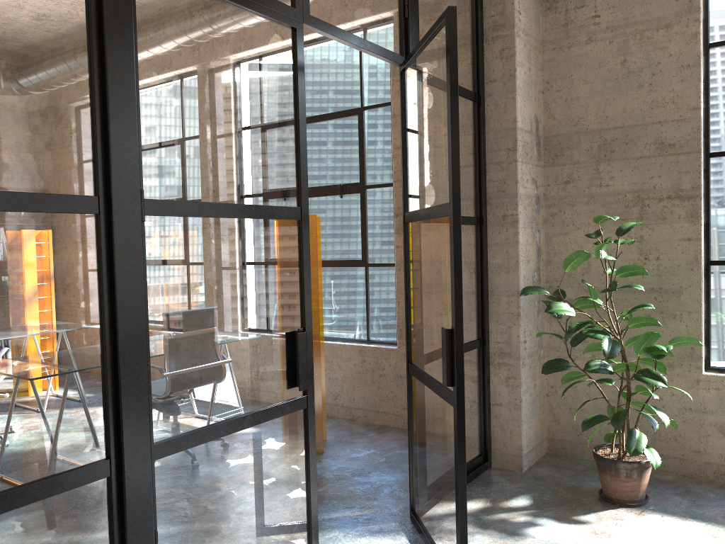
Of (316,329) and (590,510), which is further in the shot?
(316,329)

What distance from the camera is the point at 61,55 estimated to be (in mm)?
1702

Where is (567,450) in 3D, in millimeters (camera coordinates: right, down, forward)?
(1350, 1172, 4134)

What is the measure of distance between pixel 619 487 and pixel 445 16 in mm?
2537

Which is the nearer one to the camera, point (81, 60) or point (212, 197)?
point (81, 60)

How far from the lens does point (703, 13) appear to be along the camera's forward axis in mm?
3603

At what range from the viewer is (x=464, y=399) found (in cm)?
243

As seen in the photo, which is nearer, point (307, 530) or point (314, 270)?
point (307, 530)

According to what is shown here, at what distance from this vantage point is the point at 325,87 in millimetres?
5227

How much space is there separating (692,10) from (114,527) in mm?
3868

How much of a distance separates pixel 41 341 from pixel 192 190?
68cm

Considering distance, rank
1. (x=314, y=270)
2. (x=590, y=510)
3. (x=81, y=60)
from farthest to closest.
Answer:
(x=314, y=270) → (x=590, y=510) → (x=81, y=60)

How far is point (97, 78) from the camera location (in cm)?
178

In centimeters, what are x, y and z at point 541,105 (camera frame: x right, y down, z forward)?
(118, -109, 412)

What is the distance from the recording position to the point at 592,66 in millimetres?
3922

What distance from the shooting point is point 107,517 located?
182 cm

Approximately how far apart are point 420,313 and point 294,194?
2.85 ft

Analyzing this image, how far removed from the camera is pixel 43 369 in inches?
65.5

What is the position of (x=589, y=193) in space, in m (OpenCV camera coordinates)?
(1.44, -0.50, 3.97)

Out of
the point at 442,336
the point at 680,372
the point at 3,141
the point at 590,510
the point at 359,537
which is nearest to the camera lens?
the point at 3,141

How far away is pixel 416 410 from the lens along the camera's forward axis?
308 centimetres

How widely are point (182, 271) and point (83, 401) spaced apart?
500 millimetres

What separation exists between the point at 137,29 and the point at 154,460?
1317mm
